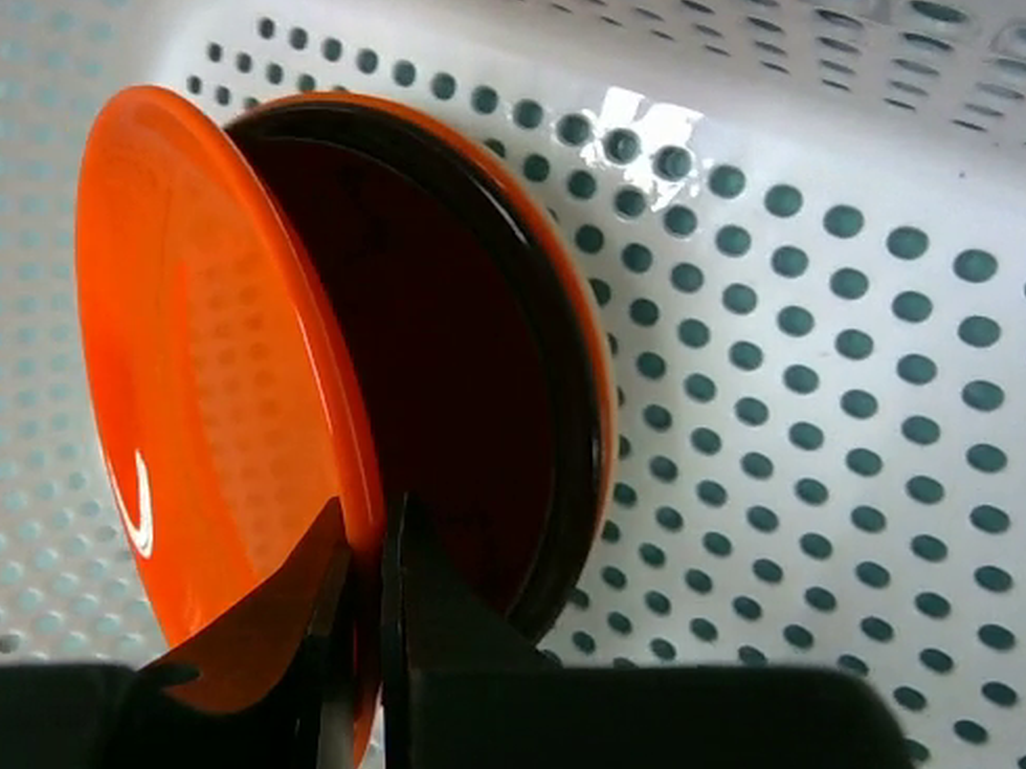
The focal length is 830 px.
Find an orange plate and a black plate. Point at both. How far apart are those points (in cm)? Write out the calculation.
Orange plate: pixel (216, 422), depth ≈ 20.5 cm
Black plate: pixel (455, 348), depth ≈ 16.6 cm
Offset in the image plane ≈ 5.9 cm
Depth offset = 20.5 - 16.6 = 3.9 cm
Distance = sqrt(offset in the image plane^2 + depth offset^2) = sqrt(5.9^2 + 3.9^2) = 7.1 cm
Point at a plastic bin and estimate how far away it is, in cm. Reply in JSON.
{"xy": [821, 529], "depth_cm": 17.4}
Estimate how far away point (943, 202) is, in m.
0.149
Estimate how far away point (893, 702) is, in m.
0.032
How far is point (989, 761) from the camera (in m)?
0.031
